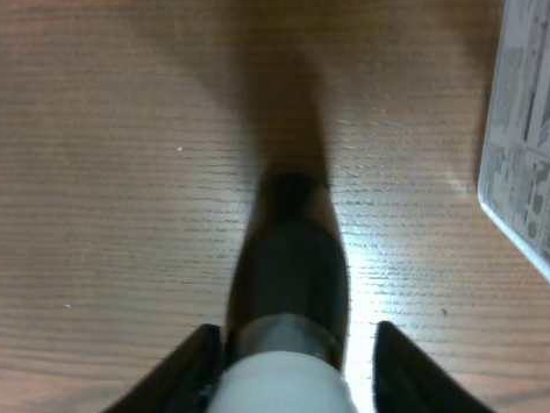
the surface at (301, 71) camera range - 140 millimetres
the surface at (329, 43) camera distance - 136 millimetres
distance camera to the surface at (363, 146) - 149 millimetres
